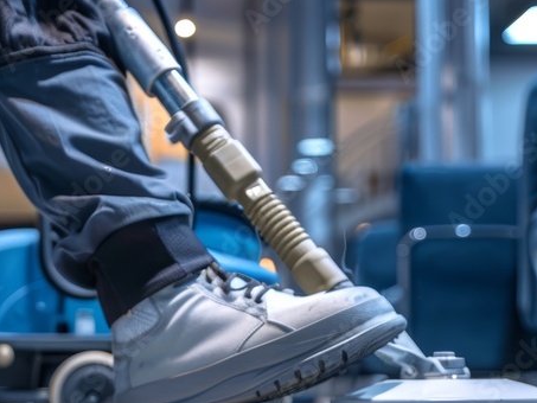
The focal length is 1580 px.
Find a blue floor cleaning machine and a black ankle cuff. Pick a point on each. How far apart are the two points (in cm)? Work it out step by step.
Blue floor cleaning machine: pixel (49, 332), depth: about 282.0 cm
Black ankle cuff: pixel (145, 262), depth: about 153.3 cm
Gap across the image: about 22.2 cm
Depth gap = 282.0 - 153.3 = 128.7 cm
Straight-line distance = sqrt(gap across the image^2 + depth gap^2) = sqrt(22.2^2 + 128.7^2) = 130.6 cm
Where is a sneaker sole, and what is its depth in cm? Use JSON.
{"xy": [263, 382], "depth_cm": 149.6}
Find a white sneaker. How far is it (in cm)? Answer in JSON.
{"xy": [235, 347], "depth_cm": 149.6}
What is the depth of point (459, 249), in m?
3.522
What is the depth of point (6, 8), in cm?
155.7
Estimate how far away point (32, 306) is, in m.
2.839
